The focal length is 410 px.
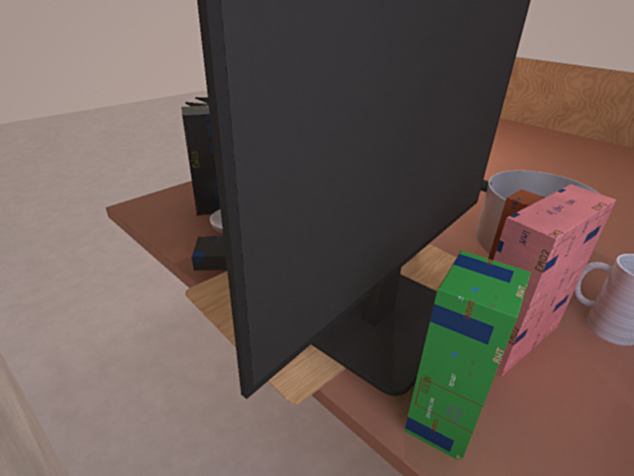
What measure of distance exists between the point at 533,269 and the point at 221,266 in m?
0.479

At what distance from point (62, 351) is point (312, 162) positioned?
65.51 inches

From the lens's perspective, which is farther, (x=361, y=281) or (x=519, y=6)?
(x=519, y=6)

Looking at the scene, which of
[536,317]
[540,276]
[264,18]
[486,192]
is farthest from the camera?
[486,192]

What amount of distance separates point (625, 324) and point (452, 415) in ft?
1.117

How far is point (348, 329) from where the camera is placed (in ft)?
1.922

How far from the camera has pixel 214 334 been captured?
65.85 inches

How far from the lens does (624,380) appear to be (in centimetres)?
53.9

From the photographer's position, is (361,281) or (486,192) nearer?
(361,281)

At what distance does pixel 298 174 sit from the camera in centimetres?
31.6

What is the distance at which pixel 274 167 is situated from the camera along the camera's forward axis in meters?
0.292

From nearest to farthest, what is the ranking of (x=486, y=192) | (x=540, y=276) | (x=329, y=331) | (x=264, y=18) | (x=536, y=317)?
(x=264, y=18) < (x=540, y=276) < (x=536, y=317) < (x=329, y=331) < (x=486, y=192)

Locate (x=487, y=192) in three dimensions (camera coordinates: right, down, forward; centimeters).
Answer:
(32.5, -8.6, 77.8)

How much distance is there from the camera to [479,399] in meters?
0.387

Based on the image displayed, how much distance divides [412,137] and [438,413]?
0.956 feet

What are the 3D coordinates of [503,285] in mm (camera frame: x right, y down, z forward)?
(166, 42, 364)

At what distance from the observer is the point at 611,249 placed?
81.0cm

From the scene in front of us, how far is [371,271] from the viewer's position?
1.603 ft

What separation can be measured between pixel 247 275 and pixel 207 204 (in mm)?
594

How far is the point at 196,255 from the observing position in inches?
27.48

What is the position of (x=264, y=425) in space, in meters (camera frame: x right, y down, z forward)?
(-0.173, 0.614, 1.337)

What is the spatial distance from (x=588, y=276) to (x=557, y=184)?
20.1 centimetres
